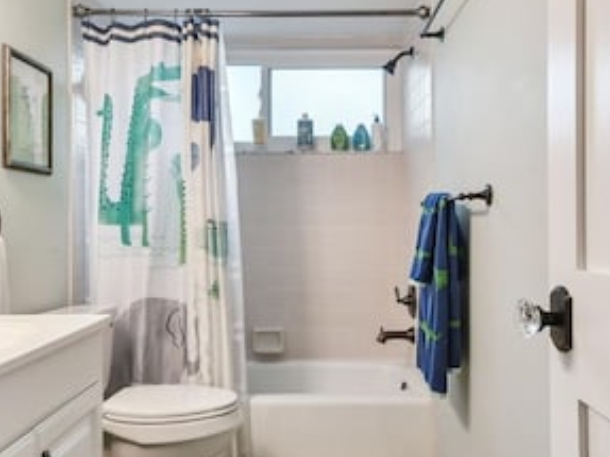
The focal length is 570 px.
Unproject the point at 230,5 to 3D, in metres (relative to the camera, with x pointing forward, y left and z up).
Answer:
(2.72, 0.35, 1.07)

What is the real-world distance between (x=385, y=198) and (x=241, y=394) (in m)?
1.33

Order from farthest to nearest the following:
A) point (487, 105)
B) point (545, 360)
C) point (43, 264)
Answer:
1. point (43, 264)
2. point (487, 105)
3. point (545, 360)

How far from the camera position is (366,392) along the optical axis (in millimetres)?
3032

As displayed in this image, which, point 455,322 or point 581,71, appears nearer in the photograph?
point 581,71

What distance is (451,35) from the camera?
2.05m

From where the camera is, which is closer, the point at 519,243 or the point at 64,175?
the point at 519,243

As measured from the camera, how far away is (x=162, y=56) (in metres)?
2.44

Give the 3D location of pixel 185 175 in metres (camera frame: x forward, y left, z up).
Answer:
(2.40, 0.49, 0.22)

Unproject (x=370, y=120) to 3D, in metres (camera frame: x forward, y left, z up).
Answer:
(3.24, -0.38, 0.62)

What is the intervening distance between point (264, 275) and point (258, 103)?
0.97 m

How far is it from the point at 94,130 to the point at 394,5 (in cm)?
150

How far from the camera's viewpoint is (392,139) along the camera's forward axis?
3.17 meters

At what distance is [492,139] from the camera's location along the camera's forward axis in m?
1.57

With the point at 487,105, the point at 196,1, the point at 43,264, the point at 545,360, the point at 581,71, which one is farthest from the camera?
the point at 196,1

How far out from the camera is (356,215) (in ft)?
10.3

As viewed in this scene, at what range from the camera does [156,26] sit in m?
2.43

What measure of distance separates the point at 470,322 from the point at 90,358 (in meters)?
1.19

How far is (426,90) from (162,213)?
1297 millimetres

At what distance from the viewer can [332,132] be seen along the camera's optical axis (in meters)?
3.14

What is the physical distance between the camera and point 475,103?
1.74m

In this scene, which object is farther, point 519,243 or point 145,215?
point 145,215

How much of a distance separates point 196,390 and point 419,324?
2.95ft
